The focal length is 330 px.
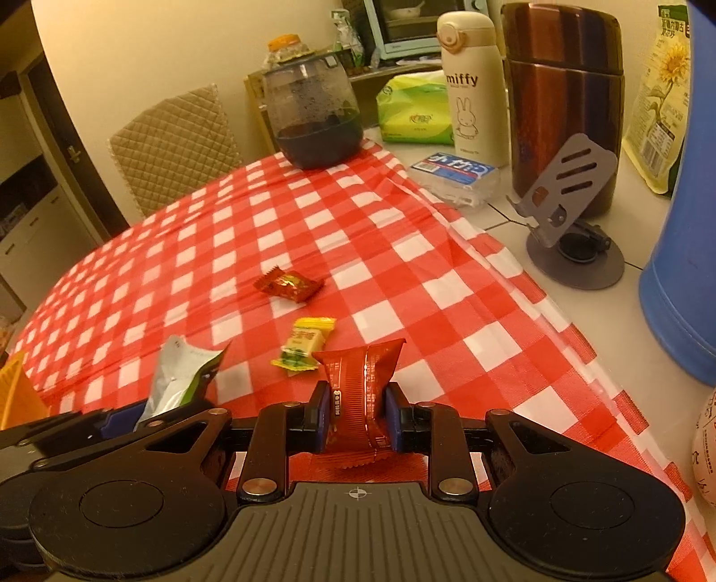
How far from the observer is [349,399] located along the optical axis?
0.129 metres

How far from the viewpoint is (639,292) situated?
186 mm

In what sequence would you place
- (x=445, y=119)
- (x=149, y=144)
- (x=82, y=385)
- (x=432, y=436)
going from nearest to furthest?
(x=432, y=436)
(x=82, y=385)
(x=445, y=119)
(x=149, y=144)

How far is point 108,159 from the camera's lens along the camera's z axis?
995 millimetres

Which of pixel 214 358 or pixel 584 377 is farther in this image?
pixel 214 358

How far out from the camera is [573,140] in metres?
0.183

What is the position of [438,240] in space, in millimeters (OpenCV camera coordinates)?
(66, -57, 265)

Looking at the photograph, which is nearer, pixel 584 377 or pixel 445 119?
pixel 584 377

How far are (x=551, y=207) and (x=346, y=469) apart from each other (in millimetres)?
211

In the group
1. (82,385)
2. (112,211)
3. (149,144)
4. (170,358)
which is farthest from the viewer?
(112,211)

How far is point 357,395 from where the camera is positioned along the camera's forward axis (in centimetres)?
12.9

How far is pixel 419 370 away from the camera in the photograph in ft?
0.643

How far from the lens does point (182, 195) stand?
1.009 metres

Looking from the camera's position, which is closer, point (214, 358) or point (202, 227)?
point (214, 358)

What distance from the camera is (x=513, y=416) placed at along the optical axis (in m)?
0.084

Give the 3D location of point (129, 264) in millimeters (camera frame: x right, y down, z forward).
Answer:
(-329, -64, 398)

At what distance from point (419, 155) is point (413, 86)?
0.367 ft

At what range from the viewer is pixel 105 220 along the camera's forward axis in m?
2.483

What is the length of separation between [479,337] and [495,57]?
29.0 centimetres

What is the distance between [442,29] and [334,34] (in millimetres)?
1072

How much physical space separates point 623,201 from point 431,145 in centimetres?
27.2

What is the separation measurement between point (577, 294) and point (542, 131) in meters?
0.148

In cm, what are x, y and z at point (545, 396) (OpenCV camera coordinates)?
(10.4, 4.8, 16.1)
